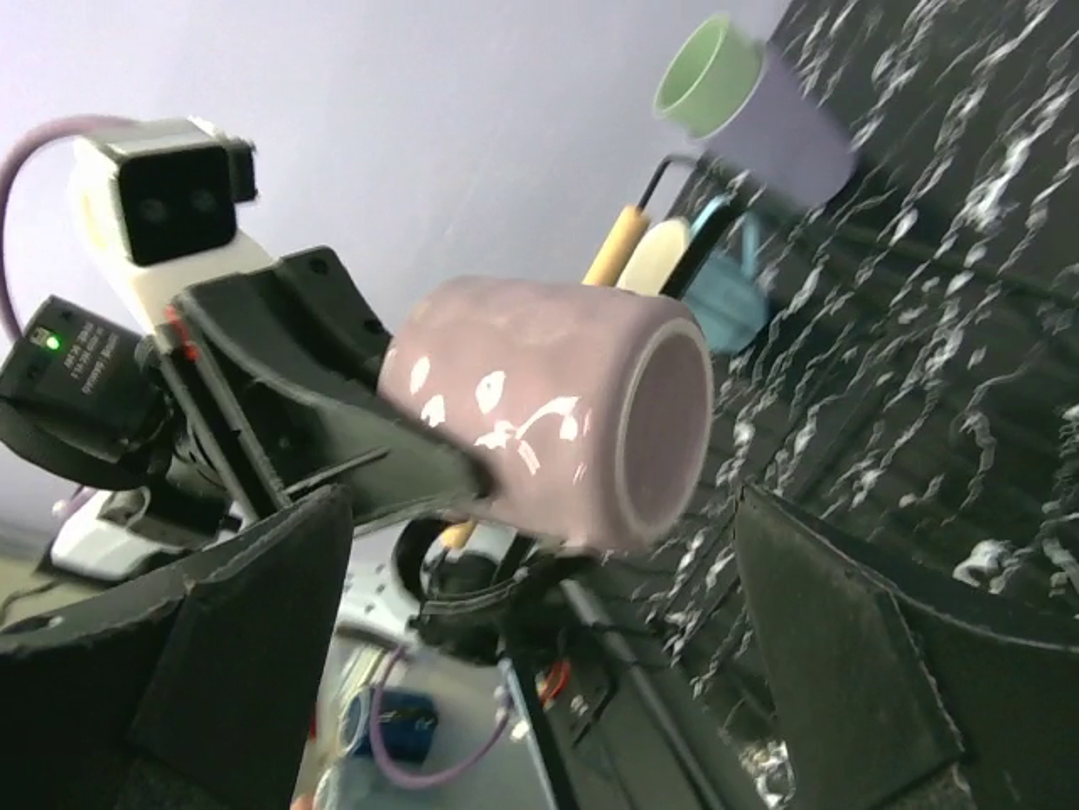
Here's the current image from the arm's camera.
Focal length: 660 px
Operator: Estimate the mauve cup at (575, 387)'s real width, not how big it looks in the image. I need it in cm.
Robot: Probably around 7.7 cm.
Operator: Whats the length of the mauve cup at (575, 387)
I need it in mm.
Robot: My estimate is 109 mm.
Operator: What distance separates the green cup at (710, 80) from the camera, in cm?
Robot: Estimated at 47.7 cm.
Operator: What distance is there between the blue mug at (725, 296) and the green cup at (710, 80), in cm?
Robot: About 15.9 cm.
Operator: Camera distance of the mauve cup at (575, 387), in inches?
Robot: Looks like 7.0 in.
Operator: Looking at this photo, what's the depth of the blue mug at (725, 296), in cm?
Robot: Maybe 52.7 cm.
